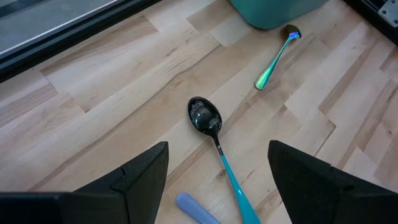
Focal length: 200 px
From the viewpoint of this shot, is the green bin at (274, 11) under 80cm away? Yep
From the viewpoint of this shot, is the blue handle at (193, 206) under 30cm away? Yep
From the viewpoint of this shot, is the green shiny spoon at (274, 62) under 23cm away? Nope
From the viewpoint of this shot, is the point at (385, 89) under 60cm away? Yep
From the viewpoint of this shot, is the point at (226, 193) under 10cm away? Nope
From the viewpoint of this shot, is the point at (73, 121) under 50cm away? Yep
